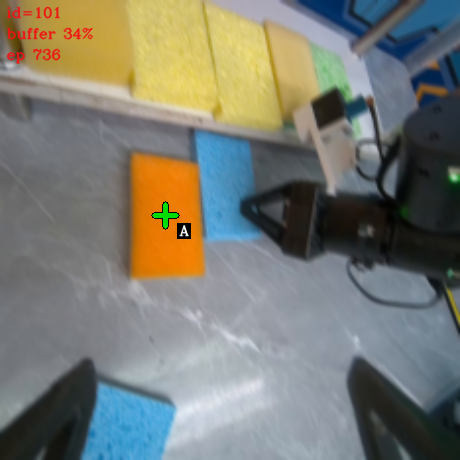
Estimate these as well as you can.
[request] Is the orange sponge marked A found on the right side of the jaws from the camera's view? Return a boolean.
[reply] False
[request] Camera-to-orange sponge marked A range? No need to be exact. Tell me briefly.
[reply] Approximately 252 mm.
